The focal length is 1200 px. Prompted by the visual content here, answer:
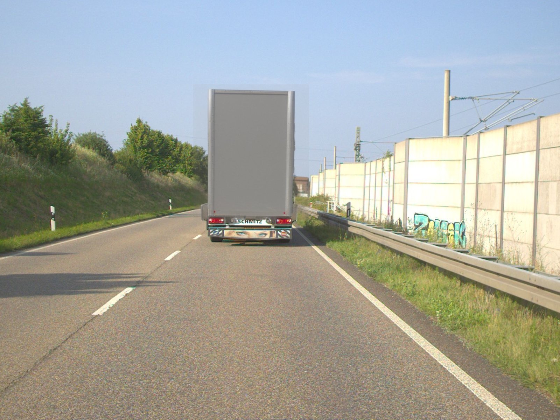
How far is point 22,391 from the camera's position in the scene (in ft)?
30.0

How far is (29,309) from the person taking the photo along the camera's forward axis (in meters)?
15.3

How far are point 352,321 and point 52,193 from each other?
153 ft

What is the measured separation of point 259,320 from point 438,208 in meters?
40.5

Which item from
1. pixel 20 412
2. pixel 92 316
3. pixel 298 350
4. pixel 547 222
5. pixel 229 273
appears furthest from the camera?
pixel 547 222

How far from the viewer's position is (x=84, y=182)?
245ft

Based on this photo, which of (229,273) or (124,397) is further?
(229,273)

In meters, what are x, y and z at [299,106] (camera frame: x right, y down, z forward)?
(0.53, -2.78, 32.41)

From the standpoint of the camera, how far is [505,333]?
12362 millimetres

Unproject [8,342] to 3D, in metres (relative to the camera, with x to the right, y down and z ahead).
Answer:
(-2.74, 1.33, 12.06)

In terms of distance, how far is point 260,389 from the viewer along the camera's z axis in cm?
945

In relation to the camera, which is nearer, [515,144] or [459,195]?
[515,144]

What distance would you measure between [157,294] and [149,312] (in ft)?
8.08

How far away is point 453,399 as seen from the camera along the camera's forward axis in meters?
9.00

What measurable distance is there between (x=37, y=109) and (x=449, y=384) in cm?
6296

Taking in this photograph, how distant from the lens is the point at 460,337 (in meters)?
12.7

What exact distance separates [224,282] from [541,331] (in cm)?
958

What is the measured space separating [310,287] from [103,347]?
791 cm

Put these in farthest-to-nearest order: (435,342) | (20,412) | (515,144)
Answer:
(515,144) → (435,342) → (20,412)

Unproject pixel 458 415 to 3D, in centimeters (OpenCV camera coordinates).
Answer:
(124, 142, 836)

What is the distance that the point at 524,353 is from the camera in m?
10.8

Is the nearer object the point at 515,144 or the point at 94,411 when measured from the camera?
the point at 94,411

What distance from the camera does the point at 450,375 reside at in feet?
33.1
